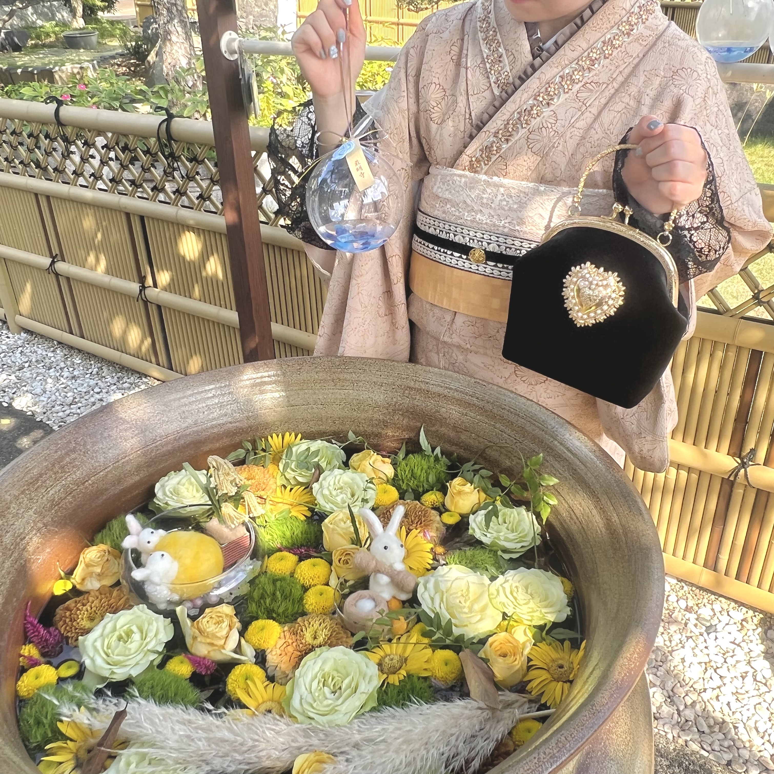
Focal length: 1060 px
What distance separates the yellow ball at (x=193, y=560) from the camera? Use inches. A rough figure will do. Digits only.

38

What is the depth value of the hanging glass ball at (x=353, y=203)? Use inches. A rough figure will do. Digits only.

40

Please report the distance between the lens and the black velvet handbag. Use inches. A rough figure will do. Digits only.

39

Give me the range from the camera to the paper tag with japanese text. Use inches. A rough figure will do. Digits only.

38

